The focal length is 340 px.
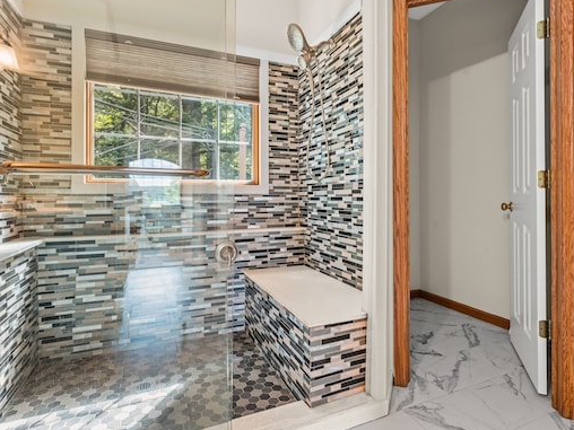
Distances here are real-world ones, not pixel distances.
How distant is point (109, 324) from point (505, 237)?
244 centimetres

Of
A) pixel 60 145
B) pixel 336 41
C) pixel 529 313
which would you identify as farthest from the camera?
pixel 336 41

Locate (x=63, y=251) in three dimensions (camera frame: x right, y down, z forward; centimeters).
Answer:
(-85, 14, 132)

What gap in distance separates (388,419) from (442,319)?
1318 mm

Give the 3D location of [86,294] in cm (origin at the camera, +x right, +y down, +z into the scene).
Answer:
(-78, 31, 135)

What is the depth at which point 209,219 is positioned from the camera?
1.27 m

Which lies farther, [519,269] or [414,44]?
[414,44]

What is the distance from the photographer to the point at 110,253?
1.35 metres

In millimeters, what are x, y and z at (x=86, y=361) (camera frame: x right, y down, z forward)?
(-745, 545, 1289)

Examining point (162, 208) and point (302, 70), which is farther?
point (302, 70)

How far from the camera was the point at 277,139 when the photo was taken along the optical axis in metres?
2.54

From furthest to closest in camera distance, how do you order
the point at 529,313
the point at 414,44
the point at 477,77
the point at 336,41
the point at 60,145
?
the point at 414,44
the point at 477,77
the point at 336,41
the point at 529,313
the point at 60,145

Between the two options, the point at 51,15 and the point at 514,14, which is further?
the point at 514,14

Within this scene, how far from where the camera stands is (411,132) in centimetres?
300

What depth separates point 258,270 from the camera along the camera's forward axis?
2358 mm

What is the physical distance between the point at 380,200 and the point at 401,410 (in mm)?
890

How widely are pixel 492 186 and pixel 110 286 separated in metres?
2.45

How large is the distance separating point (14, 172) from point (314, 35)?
6.40ft

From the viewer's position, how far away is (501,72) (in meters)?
2.29

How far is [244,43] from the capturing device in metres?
2.42

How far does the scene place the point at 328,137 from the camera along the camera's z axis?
2.17 m

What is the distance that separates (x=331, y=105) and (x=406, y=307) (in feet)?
4.20

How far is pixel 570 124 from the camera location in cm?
132
